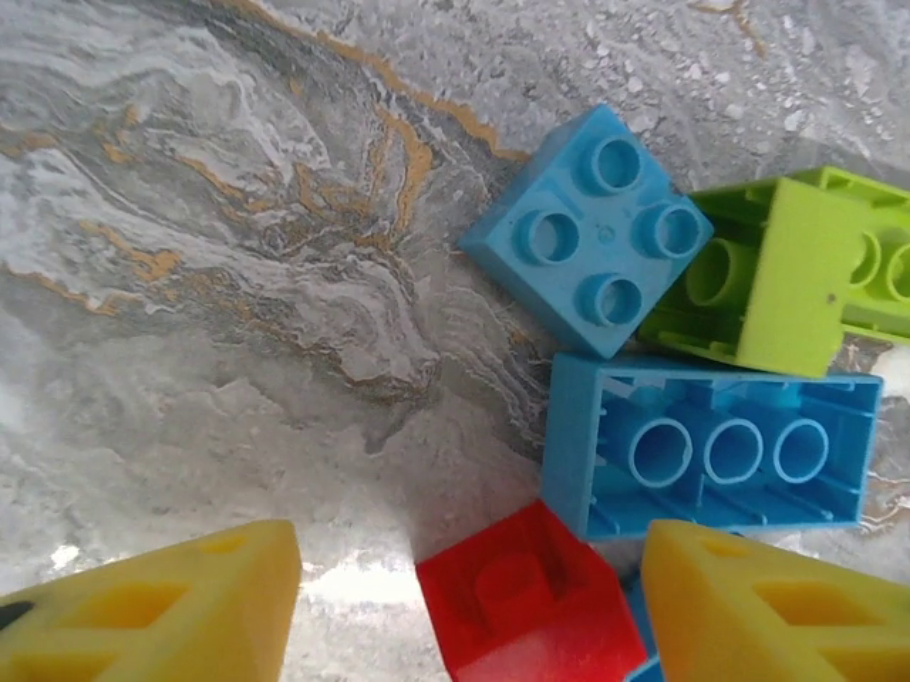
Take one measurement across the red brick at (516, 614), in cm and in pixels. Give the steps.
Physical size ≈ 3.3 cm
Edges: (438, 644), (616, 577)
Apparent size = √((616 - 438)² + (644 - 577)²) = 190 px
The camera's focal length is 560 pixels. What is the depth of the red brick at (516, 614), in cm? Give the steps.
Depth = focal length · physical size / apparent size = 560 · 3.3 / 190 = 9.7 cm
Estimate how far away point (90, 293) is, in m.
0.10
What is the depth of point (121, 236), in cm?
9.5
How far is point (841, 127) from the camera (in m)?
0.13
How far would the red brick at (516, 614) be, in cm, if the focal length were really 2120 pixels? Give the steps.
Depth = focal length · physical size / apparent size = 2120 · 3.3 / 190 = 36.8 cm
